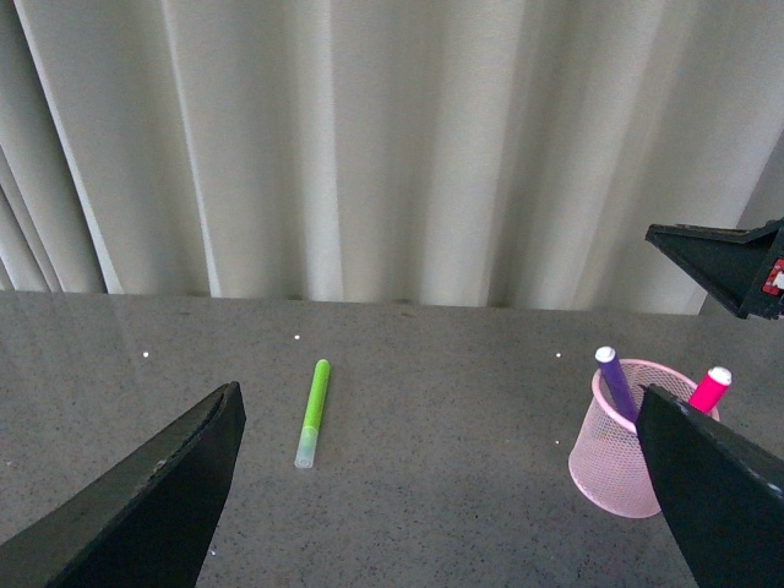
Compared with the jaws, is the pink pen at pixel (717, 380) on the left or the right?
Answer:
right
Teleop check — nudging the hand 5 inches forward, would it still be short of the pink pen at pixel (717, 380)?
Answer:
yes
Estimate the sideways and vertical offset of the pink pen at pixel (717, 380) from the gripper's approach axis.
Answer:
7.8 inches to the right, 5.0 inches down
